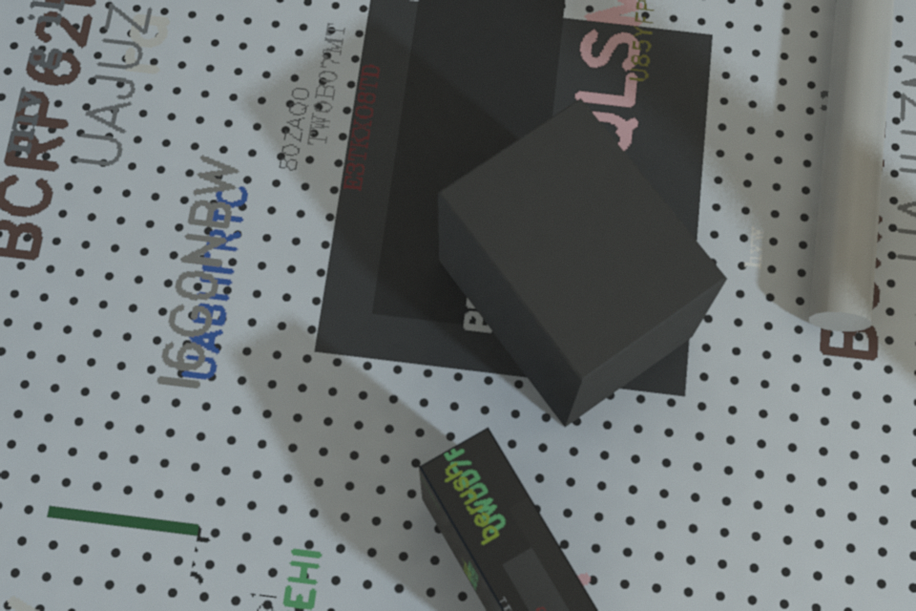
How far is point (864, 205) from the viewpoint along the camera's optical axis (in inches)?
22.52

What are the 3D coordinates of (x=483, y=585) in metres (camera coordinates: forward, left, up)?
(0.497, -0.009, -0.100)

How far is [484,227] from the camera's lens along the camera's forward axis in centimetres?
51.2

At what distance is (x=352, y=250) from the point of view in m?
0.591

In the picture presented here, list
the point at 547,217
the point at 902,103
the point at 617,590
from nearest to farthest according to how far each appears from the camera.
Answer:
the point at 547,217 < the point at 617,590 < the point at 902,103

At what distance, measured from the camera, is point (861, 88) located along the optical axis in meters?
0.587

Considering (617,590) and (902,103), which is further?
(902,103)

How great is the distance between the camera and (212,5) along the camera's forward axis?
626 millimetres

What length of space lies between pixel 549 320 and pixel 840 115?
176 millimetres

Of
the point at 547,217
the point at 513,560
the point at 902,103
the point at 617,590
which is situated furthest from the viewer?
the point at 902,103

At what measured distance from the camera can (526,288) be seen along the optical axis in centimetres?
50.5

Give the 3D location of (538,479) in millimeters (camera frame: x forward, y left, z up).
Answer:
(563, -32, -70)

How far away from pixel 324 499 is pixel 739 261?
0.657 feet

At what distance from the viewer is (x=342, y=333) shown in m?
0.580

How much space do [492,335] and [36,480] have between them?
0.194 meters

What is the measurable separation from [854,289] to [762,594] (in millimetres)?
127

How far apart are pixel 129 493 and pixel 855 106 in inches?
13.33

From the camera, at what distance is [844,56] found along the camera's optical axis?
596 millimetres

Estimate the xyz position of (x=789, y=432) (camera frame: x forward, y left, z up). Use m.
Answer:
(0.569, -0.135, -0.052)

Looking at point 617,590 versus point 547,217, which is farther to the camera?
point 617,590

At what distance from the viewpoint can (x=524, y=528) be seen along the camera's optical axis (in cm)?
48.5

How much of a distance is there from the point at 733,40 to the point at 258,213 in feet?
0.734

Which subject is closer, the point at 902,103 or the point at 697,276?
the point at 697,276
